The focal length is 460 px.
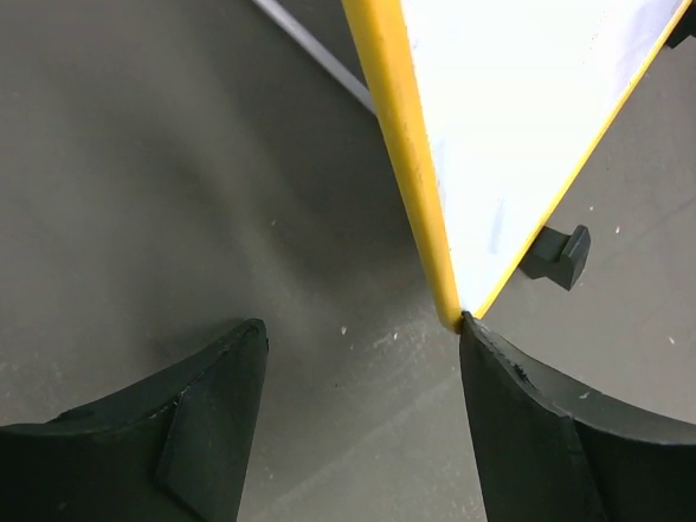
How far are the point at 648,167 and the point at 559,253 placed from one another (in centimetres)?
9.2

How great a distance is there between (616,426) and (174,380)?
0.081 m

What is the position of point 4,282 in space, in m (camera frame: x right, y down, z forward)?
(-0.093, 0.006, 0.126)

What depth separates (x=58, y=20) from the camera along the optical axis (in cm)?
13.0

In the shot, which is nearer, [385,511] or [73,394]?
[73,394]

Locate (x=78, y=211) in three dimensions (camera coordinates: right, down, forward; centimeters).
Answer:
(-7.7, -1.4, 13.2)

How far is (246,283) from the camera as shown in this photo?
0.151 meters

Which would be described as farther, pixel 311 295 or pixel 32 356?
pixel 311 295

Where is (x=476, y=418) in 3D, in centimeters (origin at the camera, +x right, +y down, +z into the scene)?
(3.5, 4.3, 12.4)

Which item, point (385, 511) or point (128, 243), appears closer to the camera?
point (128, 243)

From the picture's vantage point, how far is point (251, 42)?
0.151 metres

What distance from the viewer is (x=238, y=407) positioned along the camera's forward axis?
115 mm

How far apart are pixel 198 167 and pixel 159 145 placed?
1.3 centimetres

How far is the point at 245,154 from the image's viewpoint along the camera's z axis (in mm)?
151

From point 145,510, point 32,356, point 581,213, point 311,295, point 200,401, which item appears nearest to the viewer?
point 145,510

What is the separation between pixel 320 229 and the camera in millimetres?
161

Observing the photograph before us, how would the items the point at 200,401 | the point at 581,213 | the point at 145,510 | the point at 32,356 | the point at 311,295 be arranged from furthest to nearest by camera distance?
the point at 581,213
the point at 311,295
the point at 32,356
the point at 200,401
the point at 145,510

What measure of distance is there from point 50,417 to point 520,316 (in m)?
0.173

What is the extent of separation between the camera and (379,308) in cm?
17.0

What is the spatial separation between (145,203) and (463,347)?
10.7cm

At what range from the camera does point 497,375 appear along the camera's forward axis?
10.7 centimetres

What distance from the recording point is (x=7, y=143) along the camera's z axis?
12.6cm

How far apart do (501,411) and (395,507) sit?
96mm
